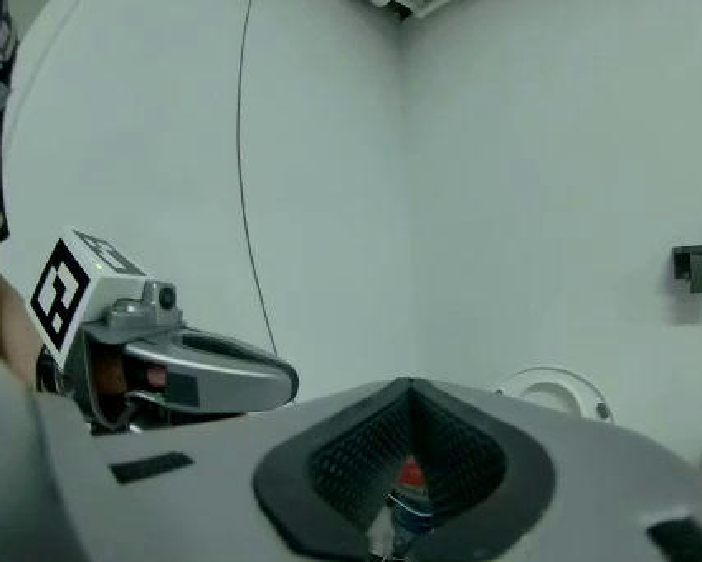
Measured point to point, the surface at [374, 166] and the surface at [440, 222] are 391 mm apart.
The camera is separated from the surface at [265, 95] by 717 mm.
The distance from the camera to the surface at [341, 174] is 914 mm.
The surface at [471, 55] appears at a camera distance of 817 mm.
